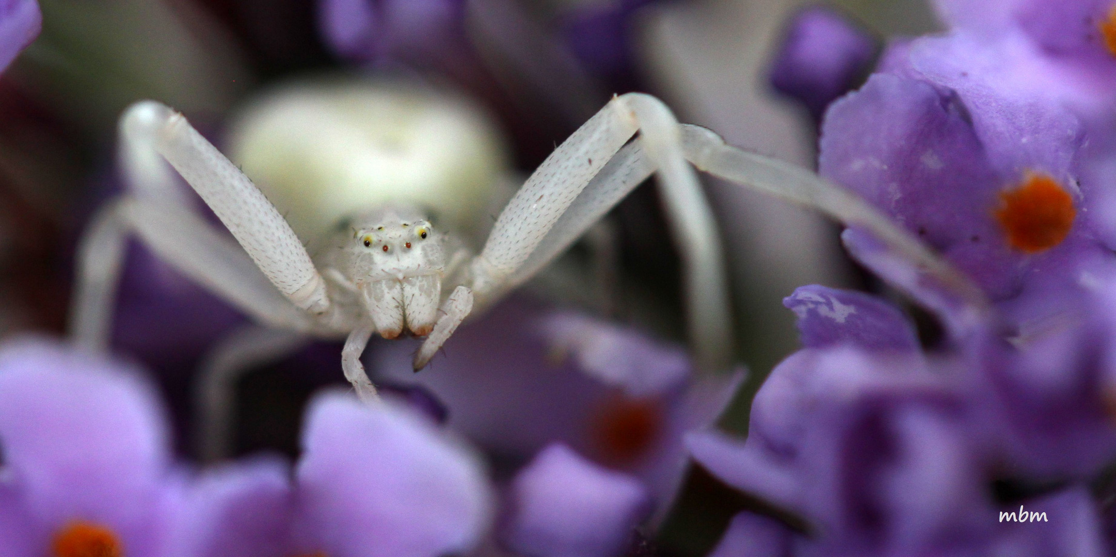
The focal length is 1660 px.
Along the viewing direction, how far away is the white crab spider @ (433, 267), in centimeters?
3.5 cm
The purple flower @ (568, 397) — depth, in centimeters?
3.5 cm
How far back from the lens is the point at (362, 288), in centimeters?
3.5 cm
Please report the distance between the lens and the point at (927, 467). Report lengths in centimeters.
2.3 cm
What's the distance from my viewpoint to the point at (966, 178), in centimeters?
2.7 cm
